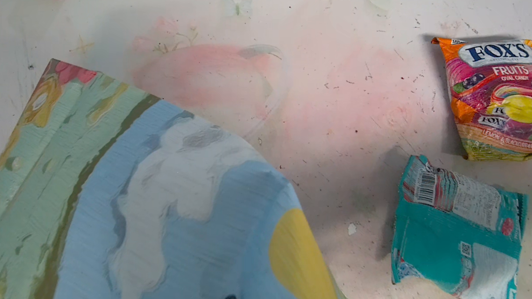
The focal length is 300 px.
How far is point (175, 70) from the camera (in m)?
0.36
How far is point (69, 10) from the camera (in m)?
0.37
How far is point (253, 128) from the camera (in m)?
0.35
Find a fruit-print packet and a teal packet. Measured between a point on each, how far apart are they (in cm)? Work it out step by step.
Fruit-print packet: at (504, 110), depth ≈ 33.9 cm
Teal packet: at (459, 219), depth ≈ 30.6 cm
Offset across the image ≈ 13.1 cm
Depth offset = 33.9 − 30.6 = 3.3 cm
Total distance = √(offset across the image² + depth offset²) = √(13.1² + 3.3²) = 13.5 cm
